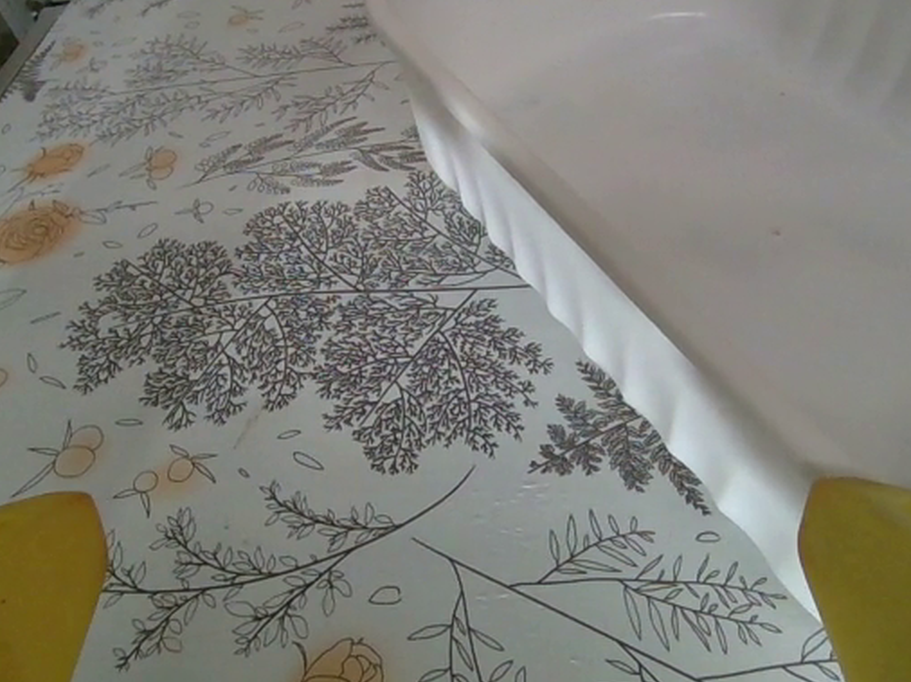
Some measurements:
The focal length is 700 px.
How far forward, along the gripper's axis, is the white tray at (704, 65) from the tips of the jaws?
1) 32cm 2) 19cm 3) 89cm 4) 53cm
2
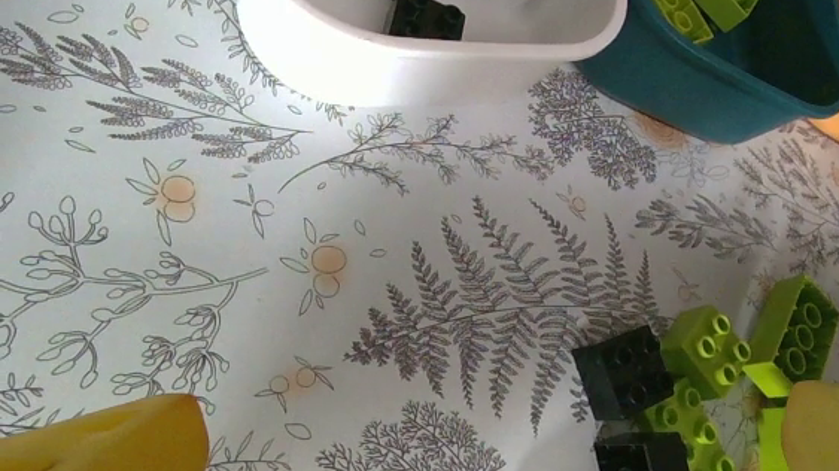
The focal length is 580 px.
How far forward, along the gripper's axis, is the green brick at (704, 352) from the tips of the jaws?
1) 26cm 2) 13cm 3) 7cm
2
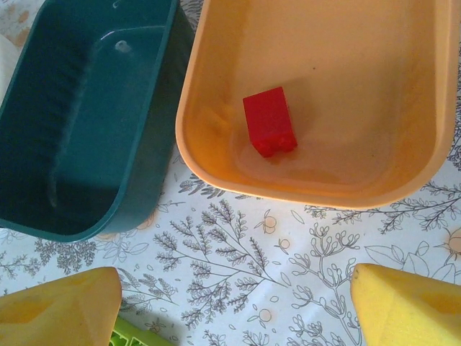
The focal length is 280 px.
How far forward, along the gripper's axis, is the red lego from the tips of the jaws?
1) 7cm 2) 14cm 3) 30cm 4) 63cm
2
